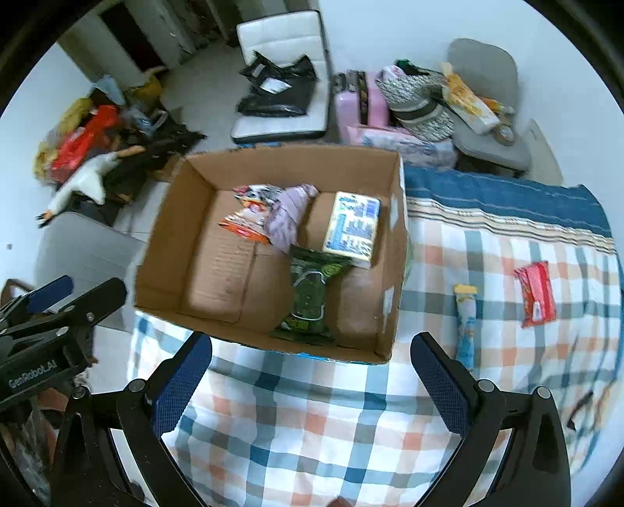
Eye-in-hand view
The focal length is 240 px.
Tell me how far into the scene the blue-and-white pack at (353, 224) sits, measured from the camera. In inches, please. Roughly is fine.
Roughly 12 in from the viewpoint.
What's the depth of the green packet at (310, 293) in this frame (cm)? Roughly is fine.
The green packet at (310, 293) sits about 29 cm away.
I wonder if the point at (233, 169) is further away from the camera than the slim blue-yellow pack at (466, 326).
Yep
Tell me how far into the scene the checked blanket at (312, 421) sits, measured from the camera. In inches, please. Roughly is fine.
Its depth is about 11 in.
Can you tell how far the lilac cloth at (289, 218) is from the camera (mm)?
Close to 343 mm.
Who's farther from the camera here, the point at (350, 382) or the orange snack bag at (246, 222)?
The orange snack bag at (246, 222) is deeper.
